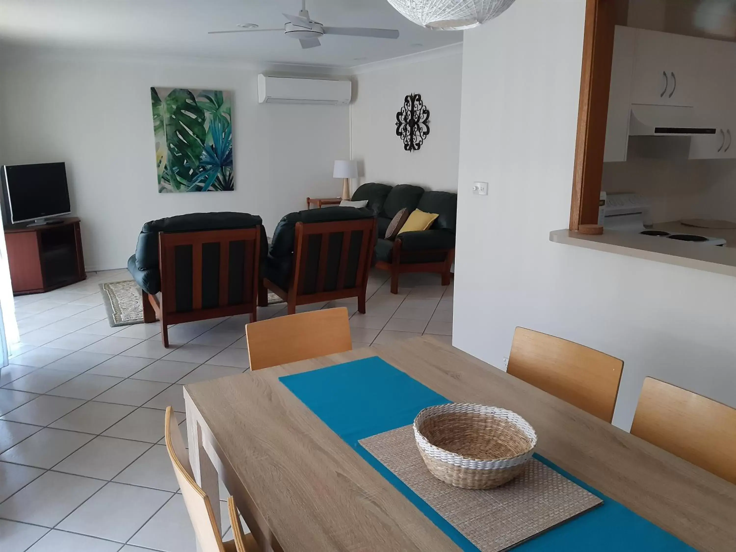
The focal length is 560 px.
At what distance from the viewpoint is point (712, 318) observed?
2117mm

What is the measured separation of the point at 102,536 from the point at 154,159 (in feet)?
17.0

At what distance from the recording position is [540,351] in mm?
1874

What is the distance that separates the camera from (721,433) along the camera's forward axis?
4.38 feet

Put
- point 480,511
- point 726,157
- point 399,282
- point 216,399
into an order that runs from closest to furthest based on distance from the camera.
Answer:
point 480,511
point 216,399
point 726,157
point 399,282

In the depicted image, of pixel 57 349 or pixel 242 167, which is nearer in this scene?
pixel 57 349

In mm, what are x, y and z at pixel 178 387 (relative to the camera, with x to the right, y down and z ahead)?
(-1120, 660, 3301)

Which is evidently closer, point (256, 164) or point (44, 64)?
point (44, 64)

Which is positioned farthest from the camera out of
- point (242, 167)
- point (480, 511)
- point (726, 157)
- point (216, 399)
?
point (242, 167)

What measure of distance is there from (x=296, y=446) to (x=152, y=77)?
6.08 metres

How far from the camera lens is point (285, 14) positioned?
3945 millimetres

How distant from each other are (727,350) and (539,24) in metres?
1.73

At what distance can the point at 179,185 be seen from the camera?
664 centimetres

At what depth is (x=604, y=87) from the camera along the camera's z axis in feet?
8.28

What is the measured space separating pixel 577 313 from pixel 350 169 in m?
5.04

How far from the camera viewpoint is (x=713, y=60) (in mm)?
3596

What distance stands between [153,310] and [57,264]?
1.73 metres

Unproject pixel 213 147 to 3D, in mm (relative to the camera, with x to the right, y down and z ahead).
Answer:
(-1874, -1559, 6758)

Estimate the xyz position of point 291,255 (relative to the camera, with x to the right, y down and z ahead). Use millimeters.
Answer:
(-590, -161, 4297)

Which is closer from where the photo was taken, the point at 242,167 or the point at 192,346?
the point at 192,346

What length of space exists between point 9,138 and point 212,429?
18.7ft

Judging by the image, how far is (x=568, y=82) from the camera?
2.63 metres

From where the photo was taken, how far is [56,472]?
2.46 meters
